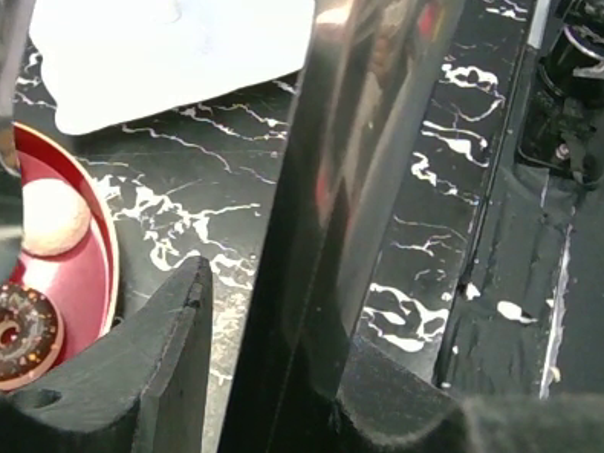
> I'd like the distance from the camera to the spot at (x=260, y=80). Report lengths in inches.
About 22 in.
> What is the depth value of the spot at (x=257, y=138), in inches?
Somewhere near 21 in.
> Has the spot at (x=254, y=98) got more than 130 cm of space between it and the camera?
no
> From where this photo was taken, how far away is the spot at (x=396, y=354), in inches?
Looks like 18 in.
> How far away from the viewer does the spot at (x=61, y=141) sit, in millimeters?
524 mm, roughly.
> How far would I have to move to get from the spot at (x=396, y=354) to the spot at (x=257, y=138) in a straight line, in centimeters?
My estimate is 20 cm.
